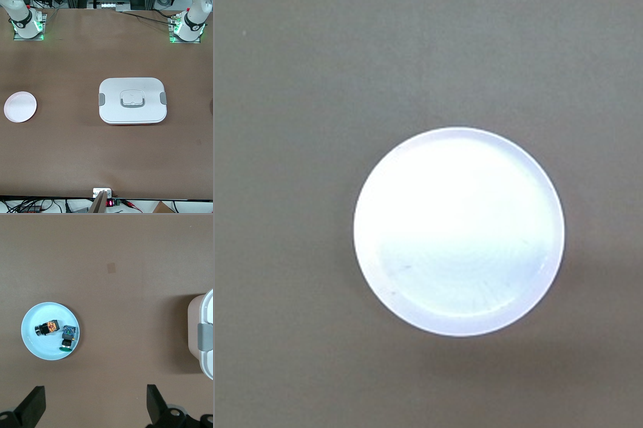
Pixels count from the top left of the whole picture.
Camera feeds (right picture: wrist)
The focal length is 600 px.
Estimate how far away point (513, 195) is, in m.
0.535
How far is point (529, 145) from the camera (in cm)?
53.0
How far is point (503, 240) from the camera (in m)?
0.543
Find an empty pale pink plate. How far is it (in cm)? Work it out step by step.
Position in the image: (461, 232)
Endpoints: (354, 231), (565, 231)
Apparent size = 565 − 354 = 211 px
Physical size ≈ 18.5 cm
Depth = focal length × physical size / apparent size = 600 × 18.5 / 211 = 52.6 cm
